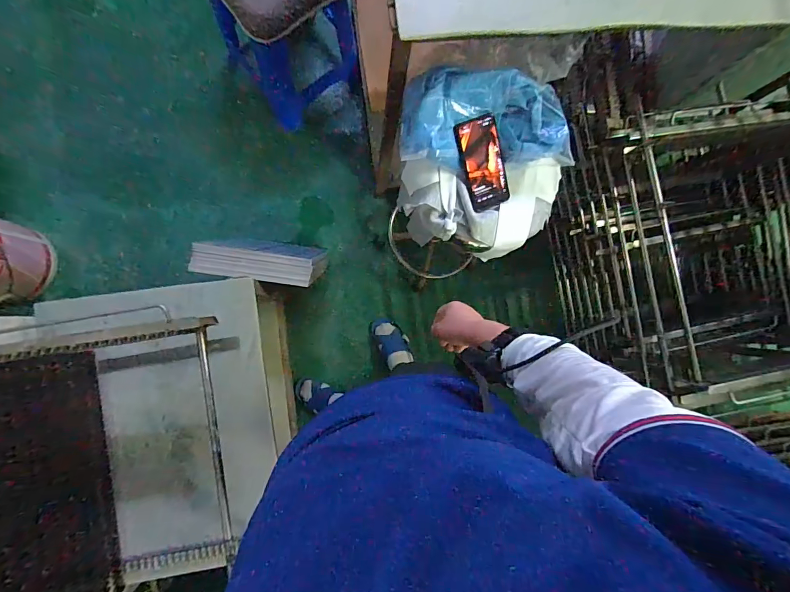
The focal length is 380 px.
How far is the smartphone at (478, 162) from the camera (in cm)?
70.0
